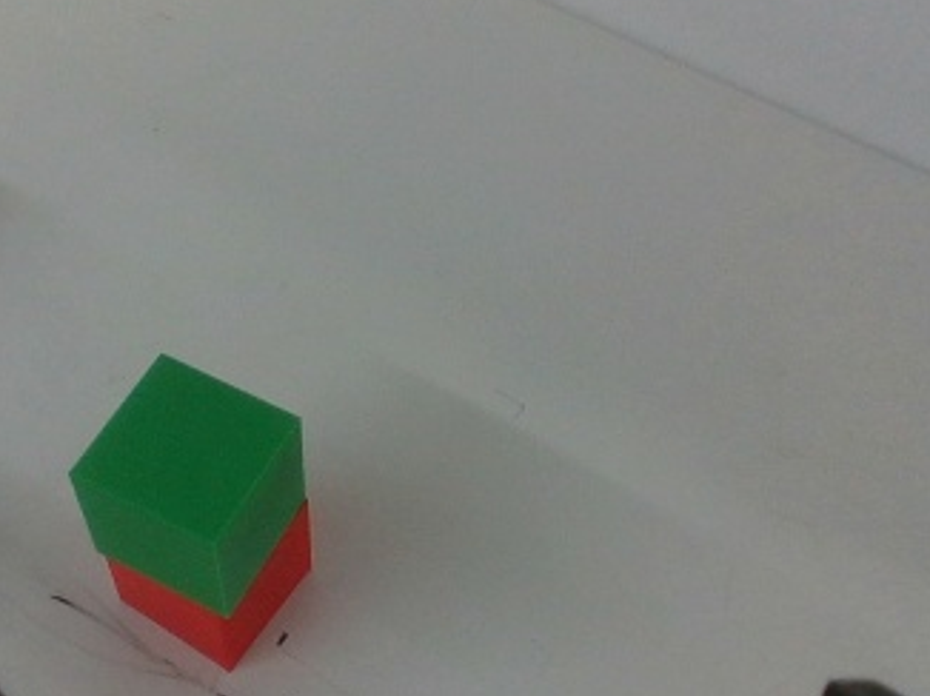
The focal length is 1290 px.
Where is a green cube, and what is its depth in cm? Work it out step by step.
Position in the image: (189, 466)
Opposite edges: (100, 434), (282, 528)
Size in the image = √((282 - 100)² + (528 - 434)²) = 205 px
Actual size ≈ 6.6 cm
Distance = focal length × actual size / size in the image = 1290 × 6.6 / 205 = 41.5 cm
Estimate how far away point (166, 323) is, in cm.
54.2
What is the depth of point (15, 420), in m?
0.52
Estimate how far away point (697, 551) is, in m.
0.48
